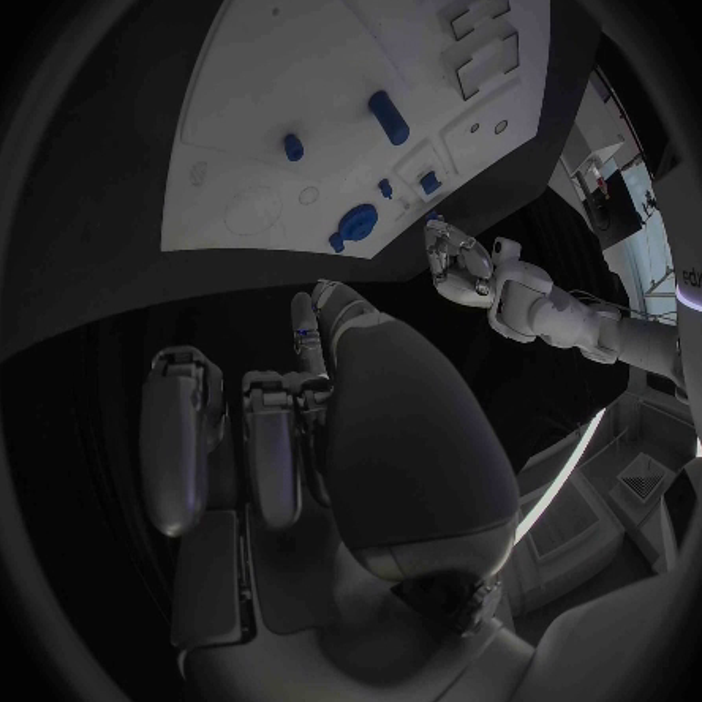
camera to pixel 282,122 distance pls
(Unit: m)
About 0.11 m.
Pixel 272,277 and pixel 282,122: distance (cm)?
About 25 cm.
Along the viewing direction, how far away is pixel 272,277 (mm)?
About 344 mm.
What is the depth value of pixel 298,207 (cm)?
About 22 cm.
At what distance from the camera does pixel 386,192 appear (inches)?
About 9 in.
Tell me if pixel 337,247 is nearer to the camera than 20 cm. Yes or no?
No.
